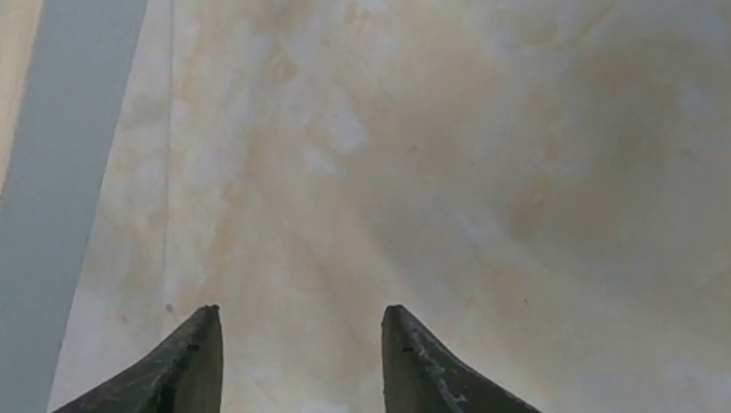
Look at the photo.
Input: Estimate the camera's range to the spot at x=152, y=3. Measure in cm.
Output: about 22.6 centimeters
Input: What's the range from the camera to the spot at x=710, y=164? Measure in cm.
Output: about 14.0 centimeters
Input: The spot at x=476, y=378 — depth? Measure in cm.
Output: about 10.3 centimeters
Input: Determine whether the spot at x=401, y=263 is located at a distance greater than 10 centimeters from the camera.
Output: yes
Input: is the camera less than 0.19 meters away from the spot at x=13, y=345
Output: yes
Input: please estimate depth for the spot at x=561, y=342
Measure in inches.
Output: about 6.4 inches
